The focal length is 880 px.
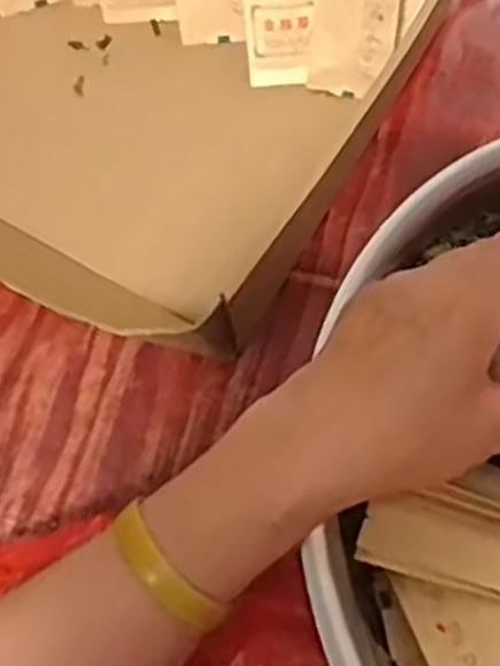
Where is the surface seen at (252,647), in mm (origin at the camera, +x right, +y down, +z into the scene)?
(3, 124, 390)

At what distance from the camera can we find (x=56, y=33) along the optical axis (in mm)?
558

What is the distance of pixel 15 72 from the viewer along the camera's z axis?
552mm

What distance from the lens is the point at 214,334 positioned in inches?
19.48

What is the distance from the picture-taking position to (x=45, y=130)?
541 millimetres

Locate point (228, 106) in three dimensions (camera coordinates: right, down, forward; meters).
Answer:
(-0.014, -0.140, 0.535)

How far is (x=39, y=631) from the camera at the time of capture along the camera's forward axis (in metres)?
0.38

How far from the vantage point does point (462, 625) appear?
1.237 feet

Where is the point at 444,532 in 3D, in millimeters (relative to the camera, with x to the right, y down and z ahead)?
(82, 81, 385)

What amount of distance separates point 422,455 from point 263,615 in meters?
0.11

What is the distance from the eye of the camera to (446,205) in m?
0.41

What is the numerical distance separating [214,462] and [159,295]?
0.17m

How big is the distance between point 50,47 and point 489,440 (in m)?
0.38

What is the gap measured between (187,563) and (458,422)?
11.2 centimetres

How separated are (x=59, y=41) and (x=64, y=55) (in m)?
0.01

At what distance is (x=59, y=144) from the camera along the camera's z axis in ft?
1.76

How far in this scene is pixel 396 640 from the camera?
0.40m

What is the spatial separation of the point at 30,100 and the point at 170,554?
315 mm
